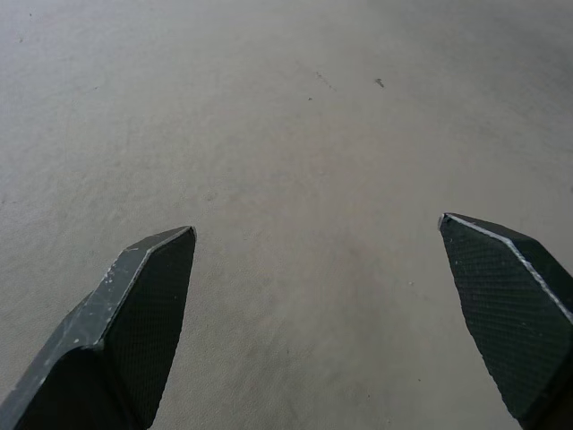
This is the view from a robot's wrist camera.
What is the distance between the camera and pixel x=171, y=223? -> That's 13.9 centimeters.
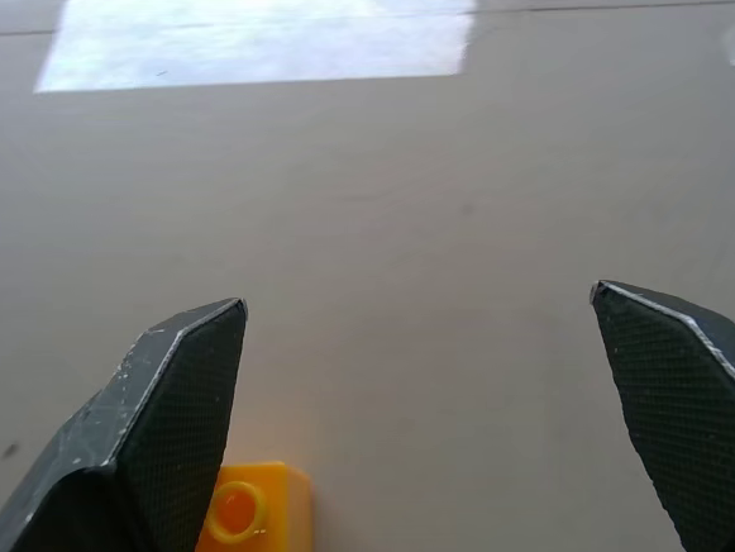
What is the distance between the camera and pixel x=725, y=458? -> That's 6.2 centimeters.
